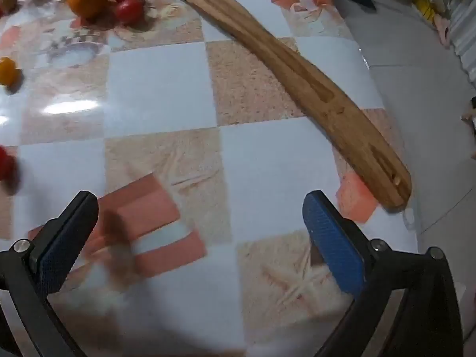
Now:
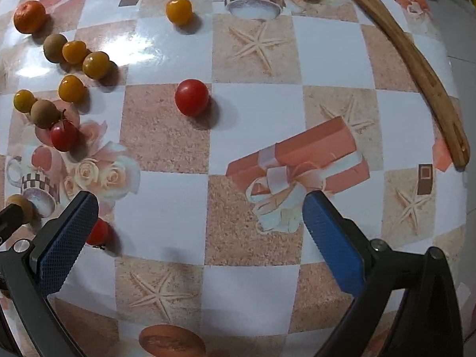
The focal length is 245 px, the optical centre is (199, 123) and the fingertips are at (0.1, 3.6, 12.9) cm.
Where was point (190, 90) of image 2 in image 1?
out of view
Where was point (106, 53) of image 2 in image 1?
out of view
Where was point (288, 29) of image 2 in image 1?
[101, 71]
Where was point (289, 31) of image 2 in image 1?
[102, 72]
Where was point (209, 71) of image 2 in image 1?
[18, 132]
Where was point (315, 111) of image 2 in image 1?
[118, 170]
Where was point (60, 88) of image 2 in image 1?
out of view
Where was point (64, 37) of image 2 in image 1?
out of view
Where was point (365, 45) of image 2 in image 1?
[209, 68]
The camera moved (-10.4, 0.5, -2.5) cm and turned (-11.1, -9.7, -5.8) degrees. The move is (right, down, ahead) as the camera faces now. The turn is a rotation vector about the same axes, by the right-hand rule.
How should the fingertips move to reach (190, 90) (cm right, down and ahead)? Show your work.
In image 1: out of view, so can't triangulate
Estimated depth ≈ 15.1 cm
Right of the camera = (x − centre x) × depth / focal length = (190 − 199) × 15.1 / 245 = -0.6 cm
Down from the camera = (y − centre y) × depth / focal length = (90 − 123) × 15.1 / 245 = -2.0 cm
Offset = (right, down, depth) − fingertips = (-0.6, -2.0, 15.1) − (0.1, 3.6, 12.9) = (-0.7, -5.6, 2.2) cm
If I closed now, would that point be between the fingertips? no
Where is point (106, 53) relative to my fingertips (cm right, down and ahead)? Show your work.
In image 1: out of view, so can't triangulate
Estimated depth ≈ 17.6 cm
Right of the camera ≈ -7.3 cm
Down from the camera ≈ -5.5 cm
Offset = (right, down, depth) − fingertips = (-7.3, -5.5, 17.6) − (0.1, 3.6, 12.9) = (-7.4, -9.1, 4.7) cm
If I closed now, would that point be between the fingertips? no
